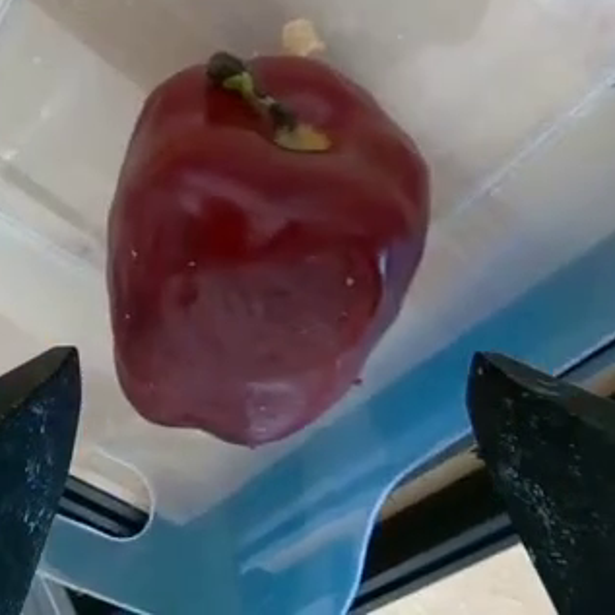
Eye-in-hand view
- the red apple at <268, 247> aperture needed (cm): 5.7
